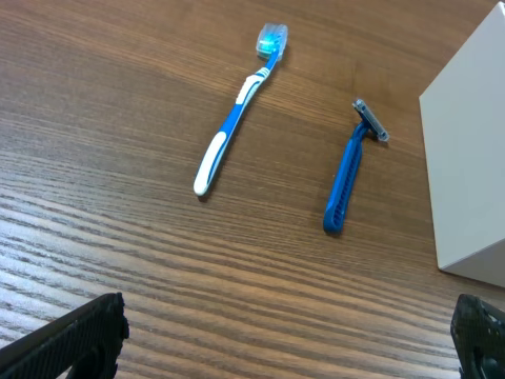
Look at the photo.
Placing a thin print of this photo face up on a lightbox and looking down, which side would the blue razor at (x=338, y=201) appear on: left or right?
A. right
B. left

A. right

Plotting raw top-origin pixel (x, y) centers on a standard y-up chart, which point sits nearer the chart's top, the blue razor at (x=338, y=201) or the blue-and-white toothbrush at (x=273, y=37)?
A. the blue-and-white toothbrush
B. the blue razor

B. the blue razor

